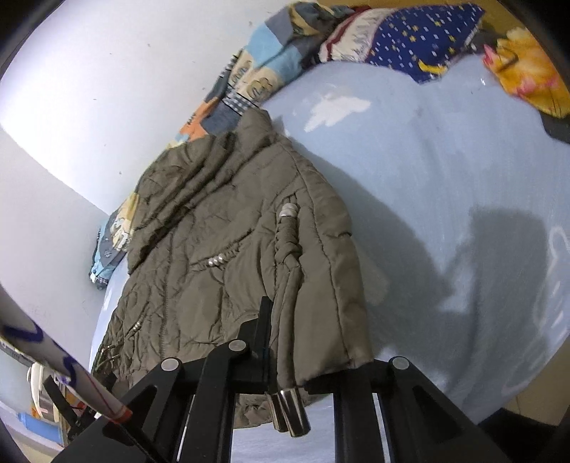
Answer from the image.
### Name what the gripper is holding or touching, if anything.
Part of the olive-brown jacket

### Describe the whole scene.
An olive-brown padded jacket is spread out on a pale blue bed cover, with part of it raised towards the camera. Colourful patterned fabric lies along the far edge of the bed. Dark gripper parts show at the bottom of the view.

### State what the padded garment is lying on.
The padded garment is lying on a pale blue cover.

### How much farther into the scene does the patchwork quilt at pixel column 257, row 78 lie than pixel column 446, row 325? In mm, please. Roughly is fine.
448

